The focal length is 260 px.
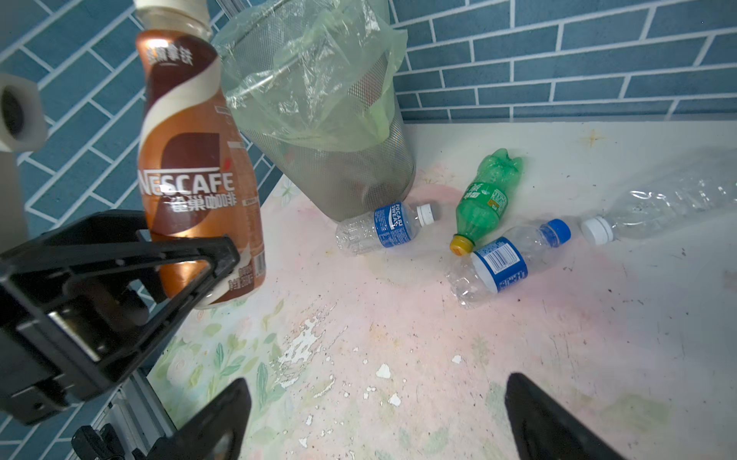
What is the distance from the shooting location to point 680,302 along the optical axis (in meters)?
0.274

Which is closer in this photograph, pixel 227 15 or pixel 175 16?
pixel 175 16

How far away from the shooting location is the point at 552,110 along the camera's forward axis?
46.5 cm

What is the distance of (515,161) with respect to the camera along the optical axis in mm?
379

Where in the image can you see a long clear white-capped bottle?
[657, 202]

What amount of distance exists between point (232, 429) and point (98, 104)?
2.103 ft

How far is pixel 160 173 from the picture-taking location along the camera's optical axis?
13.3cm

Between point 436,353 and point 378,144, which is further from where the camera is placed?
point 378,144

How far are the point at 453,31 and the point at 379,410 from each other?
558 millimetres

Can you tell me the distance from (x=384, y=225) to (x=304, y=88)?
206mm

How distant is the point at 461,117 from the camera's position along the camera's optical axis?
56.5cm

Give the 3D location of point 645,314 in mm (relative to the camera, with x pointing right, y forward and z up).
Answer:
(294, 280, -74)

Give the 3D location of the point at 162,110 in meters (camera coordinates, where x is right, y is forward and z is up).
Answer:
(-0.108, 0.131, 0.062)

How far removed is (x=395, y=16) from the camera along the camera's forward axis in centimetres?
45.6

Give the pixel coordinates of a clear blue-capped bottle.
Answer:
(507, 259)

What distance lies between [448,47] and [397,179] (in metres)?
0.235

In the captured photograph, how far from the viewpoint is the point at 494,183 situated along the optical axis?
1.193ft

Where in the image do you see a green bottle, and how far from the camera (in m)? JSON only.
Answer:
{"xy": [484, 194], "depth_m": 0.357}

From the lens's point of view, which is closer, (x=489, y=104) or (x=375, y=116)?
(x=375, y=116)

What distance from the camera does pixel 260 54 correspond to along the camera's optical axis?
44.1cm
